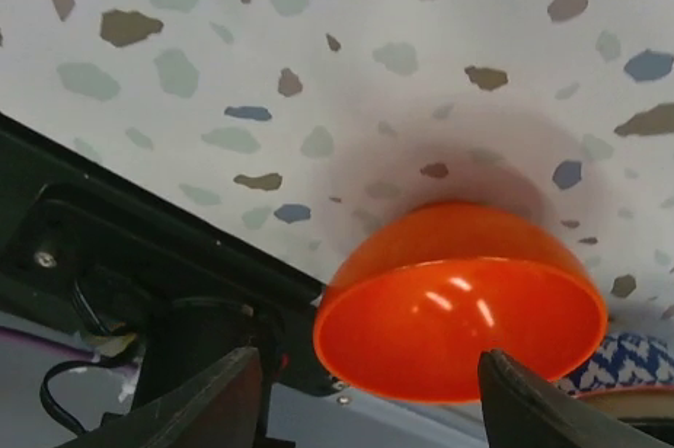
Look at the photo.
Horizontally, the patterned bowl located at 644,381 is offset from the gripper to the right.
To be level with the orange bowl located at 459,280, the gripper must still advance 0.090 meters.
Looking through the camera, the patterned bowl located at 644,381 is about 0.261 meters away.
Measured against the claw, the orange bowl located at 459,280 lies right.
